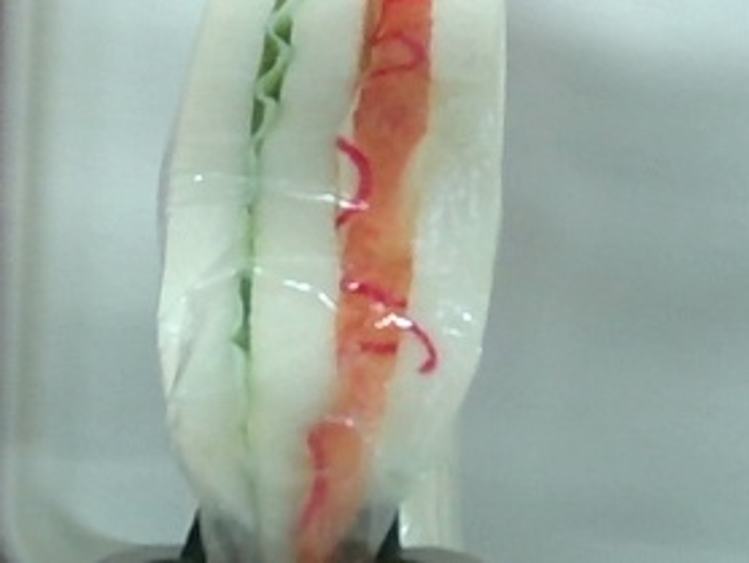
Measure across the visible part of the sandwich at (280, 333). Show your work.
True size: about 4.2 cm
Opposite edges: (156, 328), (479, 342)
Size in pixels = sqrt((479 - 156)^2 + (342 - 328)^2) = 323 px
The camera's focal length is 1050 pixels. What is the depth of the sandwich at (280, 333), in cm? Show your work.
Distance = focal length * true size / size in pixels = 1050 * 4.2 / 323 = 13.7 cm
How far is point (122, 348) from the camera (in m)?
0.290
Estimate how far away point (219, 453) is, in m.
0.130
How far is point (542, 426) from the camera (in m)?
0.293
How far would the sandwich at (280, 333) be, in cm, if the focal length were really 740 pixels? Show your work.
Distance = focal length * true size / size in pixels = 740 * 4.2 / 323 = 9.6 cm
